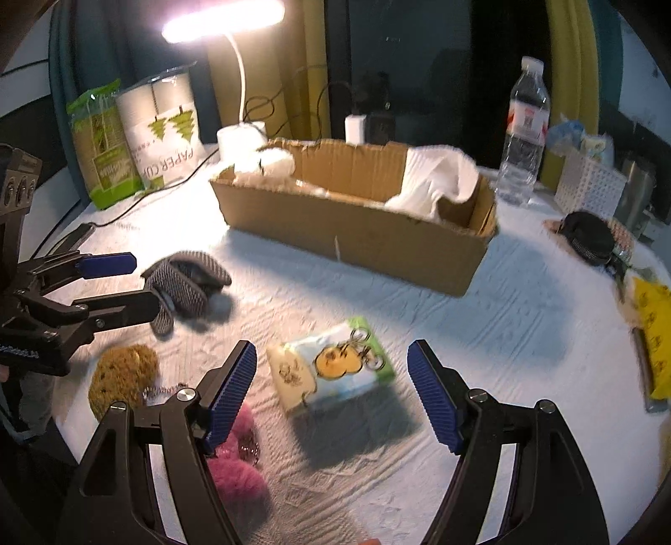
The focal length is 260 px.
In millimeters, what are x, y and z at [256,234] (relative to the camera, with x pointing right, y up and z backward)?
(-80, 42, -264)

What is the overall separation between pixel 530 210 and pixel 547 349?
0.253 metres

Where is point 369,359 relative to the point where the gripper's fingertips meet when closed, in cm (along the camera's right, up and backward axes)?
(1.9, -1.0, -0.6)

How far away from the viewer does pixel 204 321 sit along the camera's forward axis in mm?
188

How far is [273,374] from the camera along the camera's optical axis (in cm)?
13.4

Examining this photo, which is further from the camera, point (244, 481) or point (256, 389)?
point (256, 389)

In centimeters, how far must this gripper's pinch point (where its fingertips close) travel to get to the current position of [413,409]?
6.6

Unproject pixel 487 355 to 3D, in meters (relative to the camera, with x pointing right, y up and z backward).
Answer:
(0.111, -0.058, -0.154)

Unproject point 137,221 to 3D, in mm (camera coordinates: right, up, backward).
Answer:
(-307, 84, -316)

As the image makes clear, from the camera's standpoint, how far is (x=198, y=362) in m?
0.162

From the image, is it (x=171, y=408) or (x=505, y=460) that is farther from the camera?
(x=505, y=460)

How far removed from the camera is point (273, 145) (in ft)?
0.987

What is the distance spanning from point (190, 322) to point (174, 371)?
4.5 cm

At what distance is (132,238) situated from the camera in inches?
11.16

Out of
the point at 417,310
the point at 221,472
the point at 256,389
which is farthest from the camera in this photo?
the point at 417,310

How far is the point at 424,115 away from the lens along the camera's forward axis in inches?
25.54

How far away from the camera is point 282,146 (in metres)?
0.307

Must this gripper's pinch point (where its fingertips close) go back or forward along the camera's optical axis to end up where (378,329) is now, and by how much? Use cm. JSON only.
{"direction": "forward", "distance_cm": 5.0}

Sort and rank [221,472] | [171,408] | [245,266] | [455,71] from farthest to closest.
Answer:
1. [455,71]
2. [245,266]
3. [221,472]
4. [171,408]

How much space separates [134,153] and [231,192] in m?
0.322

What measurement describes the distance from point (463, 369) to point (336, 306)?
10.5 cm

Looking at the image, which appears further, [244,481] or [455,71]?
[455,71]

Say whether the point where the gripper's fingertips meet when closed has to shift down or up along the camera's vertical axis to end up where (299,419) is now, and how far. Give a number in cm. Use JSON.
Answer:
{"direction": "down", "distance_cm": 4.9}

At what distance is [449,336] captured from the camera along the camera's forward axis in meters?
0.170

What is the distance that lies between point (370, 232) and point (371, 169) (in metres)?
0.131

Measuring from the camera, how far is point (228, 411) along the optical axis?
78mm

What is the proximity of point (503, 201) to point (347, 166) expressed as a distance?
24.2 cm
